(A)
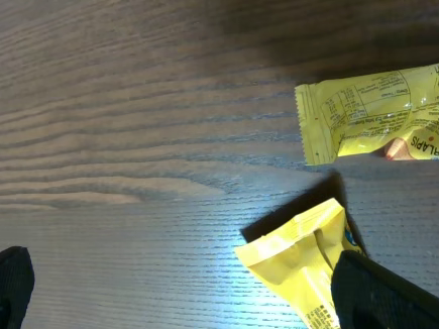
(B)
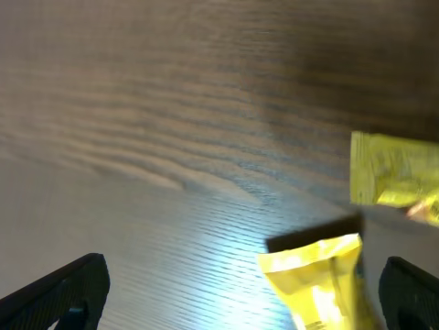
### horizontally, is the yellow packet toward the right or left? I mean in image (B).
right

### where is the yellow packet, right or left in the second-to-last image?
right

